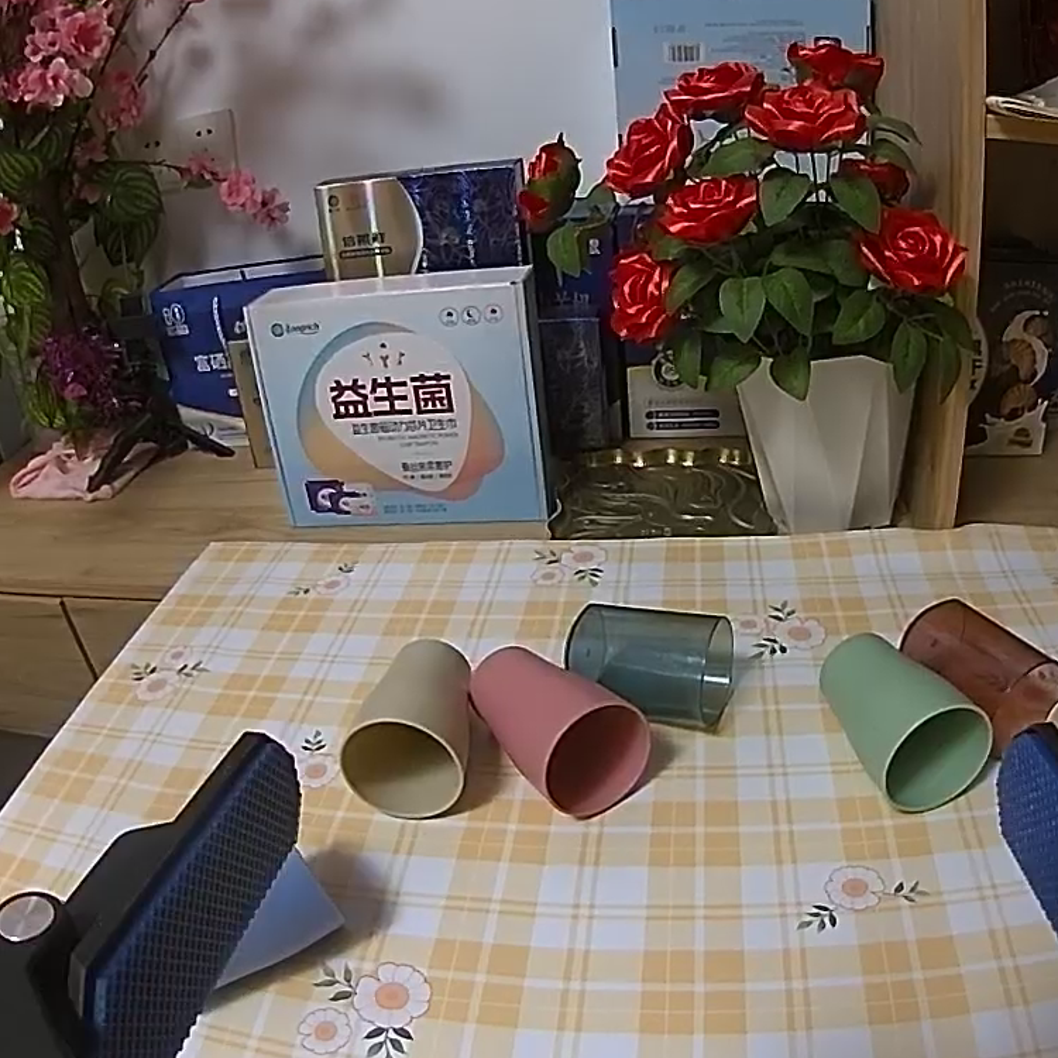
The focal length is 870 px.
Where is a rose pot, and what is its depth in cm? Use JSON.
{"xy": [832, 447], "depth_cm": 71.9}
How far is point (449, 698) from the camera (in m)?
0.489
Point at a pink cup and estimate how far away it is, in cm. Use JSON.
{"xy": [559, 728], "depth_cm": 44.4}
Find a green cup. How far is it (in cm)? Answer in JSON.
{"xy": [927, 754], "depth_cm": 48.4}
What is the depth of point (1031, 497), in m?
0.840
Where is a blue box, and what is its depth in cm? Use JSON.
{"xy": [402, 391], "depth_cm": 78.8}
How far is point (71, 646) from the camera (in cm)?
81.1
